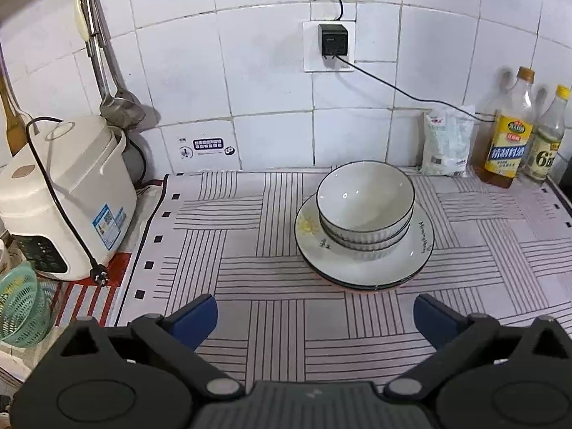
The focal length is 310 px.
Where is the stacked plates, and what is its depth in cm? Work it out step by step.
Pixel: (423, 238)
Endpoints: (333, 170), (390, 287)
Span in pixels = sqrt((390 - 333)**2 + (287 - 170)**2) = 130 px
Real span ~ 17.4 cm
Depth = focal length * real span / span in pixels = 310 * 17.4 / 130 = 41.5 cm
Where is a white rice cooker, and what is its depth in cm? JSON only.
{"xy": [65, 197], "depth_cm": 31.8}
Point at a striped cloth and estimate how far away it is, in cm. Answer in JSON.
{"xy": [242, 234], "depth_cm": 50.0}
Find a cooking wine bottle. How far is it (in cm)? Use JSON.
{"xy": [508, 134], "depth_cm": 49.0}
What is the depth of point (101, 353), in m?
0.064
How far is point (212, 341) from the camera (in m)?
0.381
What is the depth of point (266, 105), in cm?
51.8
